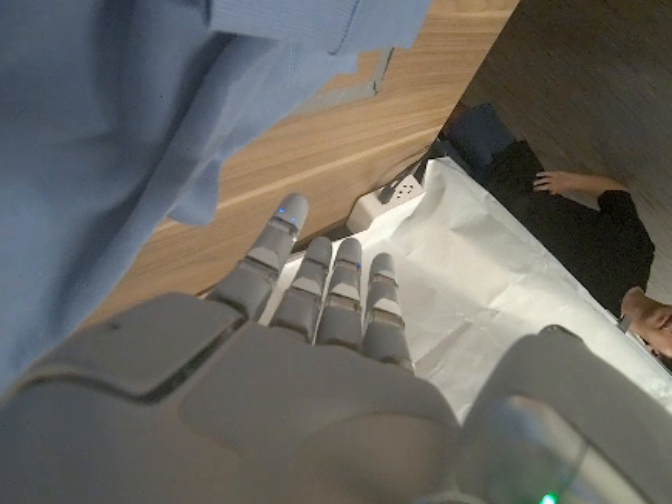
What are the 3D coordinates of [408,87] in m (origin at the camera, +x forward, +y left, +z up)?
(0.411, -0.089, 0.181)

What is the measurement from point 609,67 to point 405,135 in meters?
1.145

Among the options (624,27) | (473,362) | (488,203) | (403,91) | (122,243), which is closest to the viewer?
(122,243)

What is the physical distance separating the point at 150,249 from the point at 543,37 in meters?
1.488

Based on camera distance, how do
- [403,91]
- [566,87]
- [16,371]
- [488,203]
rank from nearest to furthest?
[16,371], [403,91], [488,203], [566,87]

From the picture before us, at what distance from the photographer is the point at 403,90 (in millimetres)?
411

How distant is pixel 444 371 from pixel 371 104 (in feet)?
1.094

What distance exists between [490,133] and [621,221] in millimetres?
536

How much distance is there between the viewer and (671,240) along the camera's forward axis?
3.889 ft

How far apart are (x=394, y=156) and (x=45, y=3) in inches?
17.26

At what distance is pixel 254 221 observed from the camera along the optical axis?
16.97 inches

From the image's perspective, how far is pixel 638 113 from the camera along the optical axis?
112.2cm

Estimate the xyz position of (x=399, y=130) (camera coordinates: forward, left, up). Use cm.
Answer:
(48.0, -9.1, 15.6)

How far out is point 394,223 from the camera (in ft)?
2.078

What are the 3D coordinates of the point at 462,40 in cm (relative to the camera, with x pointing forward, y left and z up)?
(40.5, -15.2, 23.1)

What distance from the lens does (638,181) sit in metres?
1.189

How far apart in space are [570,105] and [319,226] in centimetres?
124.7

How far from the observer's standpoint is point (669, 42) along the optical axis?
1.012 meters

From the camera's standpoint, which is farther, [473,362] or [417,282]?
[417,282]

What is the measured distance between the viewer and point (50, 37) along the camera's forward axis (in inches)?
6.55

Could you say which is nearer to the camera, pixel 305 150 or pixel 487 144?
pixel 305 150

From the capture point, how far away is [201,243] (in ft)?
1.302

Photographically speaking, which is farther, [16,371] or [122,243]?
[16,371]
